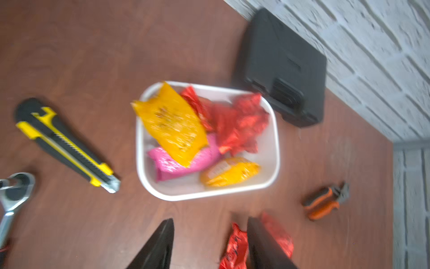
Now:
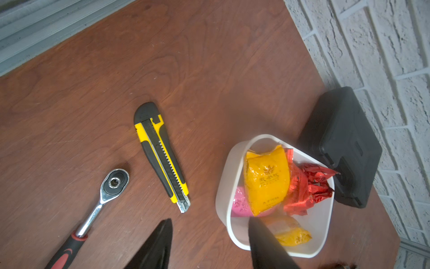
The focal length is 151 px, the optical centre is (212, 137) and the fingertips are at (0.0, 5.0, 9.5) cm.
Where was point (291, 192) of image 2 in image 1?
[221, 131]
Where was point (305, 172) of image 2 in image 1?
[235, 108]
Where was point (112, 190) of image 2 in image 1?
[16, 195]
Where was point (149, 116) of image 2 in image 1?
[31, 112]
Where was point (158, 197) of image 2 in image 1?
[82, 187]
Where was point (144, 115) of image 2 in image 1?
[25, 112]
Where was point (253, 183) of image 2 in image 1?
[155, 132]
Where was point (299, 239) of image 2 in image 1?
[246, 173]
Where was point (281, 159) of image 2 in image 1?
[171, 96]
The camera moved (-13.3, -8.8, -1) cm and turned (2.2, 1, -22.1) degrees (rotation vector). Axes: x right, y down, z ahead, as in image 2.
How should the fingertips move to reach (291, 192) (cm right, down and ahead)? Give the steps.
Same point in image 1: (221, 131)
Lens distortion: small
Without the rotation = (221, 131) rotated by (-2.2, -1, 22.1) degrees = (219, 140)
Disparity in x = 219 - 291 = -72 px
Pixels from centre = 219 - 212 = 7 px
Depth = (focal length * move right - pixels from centre * move ahead) / disparity = (151 * (-13.3) - 7 * (-1)) / (-72) = (-2008.3 - (-7)) / (-72) = -2001.3 / (-72) = 27.8 cm
Right of the camera: about 14.7 cm
Down from the camera: about 9.6 cm
From the fingertips = (right, down, depth) - fingertips = (14.7, 9.6, 27.8) - (0.0, 5.0, 9.5) = (14.7, 4.6, 18.3) cm
Between the fingers? no
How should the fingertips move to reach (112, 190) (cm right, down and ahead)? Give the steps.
Same point in image 1: (16, 195)
Lens distortion: small
Without the rotation = (16, 195) rotated by (-2.2, -1, 22.1) degrees = (-1, 122)
Disparity in x = -1 - 112 = -113 px
Pixels from centre = -1 - 212 = -213 px
Depth = (focal length * move right - pixels from centre * move ahead) / disparity = (151 * (-13.3) - (-213) * (-1)) / (-113) = (-2008.3 - 213) / (-113) = -2221.3 / (-113) = 19.7 cm
Right of the camera: about -13.1 cm
Down from the camera: about 6.5 cm
From the fingertips = (right, down, depth) - fingertips = (-13.1, 6.5, 19.7) - (0.0, 5.0, 9.5) = (-13.1, 1.5, 10.2) cm
Between the fingers? no
